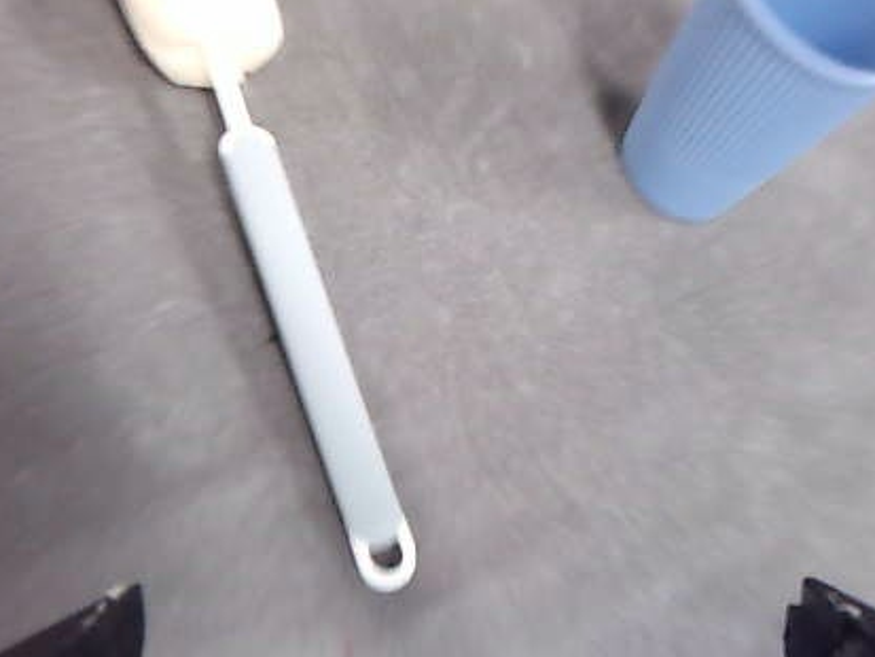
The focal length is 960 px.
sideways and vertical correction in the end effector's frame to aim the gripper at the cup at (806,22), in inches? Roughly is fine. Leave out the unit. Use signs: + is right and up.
5, 3
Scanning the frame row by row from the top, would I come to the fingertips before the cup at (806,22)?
Nope.
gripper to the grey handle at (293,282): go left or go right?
left
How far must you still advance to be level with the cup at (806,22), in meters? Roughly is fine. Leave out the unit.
0.31
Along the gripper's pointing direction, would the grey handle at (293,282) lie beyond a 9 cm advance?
Yep.
